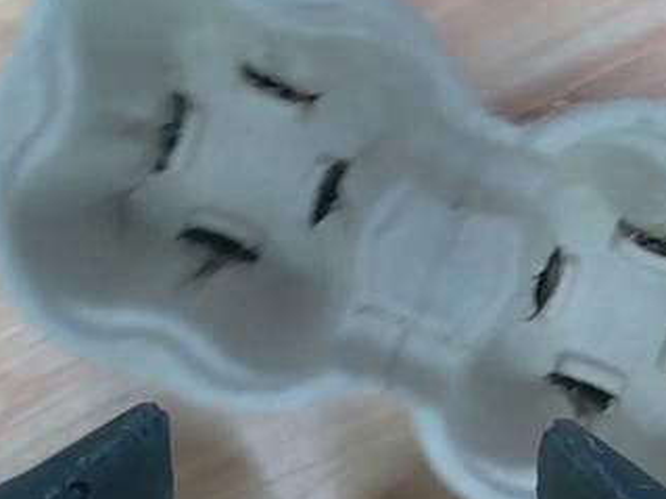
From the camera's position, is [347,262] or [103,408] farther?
[103,408]

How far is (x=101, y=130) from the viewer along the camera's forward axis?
0.225 meters

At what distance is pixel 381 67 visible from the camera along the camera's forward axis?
216mm

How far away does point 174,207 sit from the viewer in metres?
0.252

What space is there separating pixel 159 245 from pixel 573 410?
12.2 centimetres

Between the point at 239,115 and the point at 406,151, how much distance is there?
0.184 feet

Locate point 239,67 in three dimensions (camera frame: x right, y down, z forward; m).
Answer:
(-0.025, -0.048, 0.246)

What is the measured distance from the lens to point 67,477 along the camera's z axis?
0.358ft

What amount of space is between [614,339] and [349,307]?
0.081 meters

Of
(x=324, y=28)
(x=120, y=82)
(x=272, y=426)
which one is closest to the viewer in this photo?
(x=324, y=28)

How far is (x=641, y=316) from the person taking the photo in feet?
0.800

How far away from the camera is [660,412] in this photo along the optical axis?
245 millimetres

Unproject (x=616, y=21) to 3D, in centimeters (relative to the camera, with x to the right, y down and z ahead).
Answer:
(8.7, -6.9, 27.5)

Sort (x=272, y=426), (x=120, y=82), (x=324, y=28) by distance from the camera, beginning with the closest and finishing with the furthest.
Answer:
(x=324, y=28)
(x=120, y=82)
(x=272, y=426)

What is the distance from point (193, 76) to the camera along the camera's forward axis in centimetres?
24.8

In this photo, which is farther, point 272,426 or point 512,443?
point 272,426

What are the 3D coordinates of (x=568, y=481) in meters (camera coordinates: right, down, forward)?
(0.030, 0.030, 0.111)

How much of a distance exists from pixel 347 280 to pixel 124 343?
0.181 feet

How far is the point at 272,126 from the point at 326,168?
1.9cm

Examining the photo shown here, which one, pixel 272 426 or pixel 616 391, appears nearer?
pixel 616 391

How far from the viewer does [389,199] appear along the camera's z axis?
0.689 feet

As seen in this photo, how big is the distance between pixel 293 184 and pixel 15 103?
75 mm

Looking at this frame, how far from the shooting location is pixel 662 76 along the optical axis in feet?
0.903
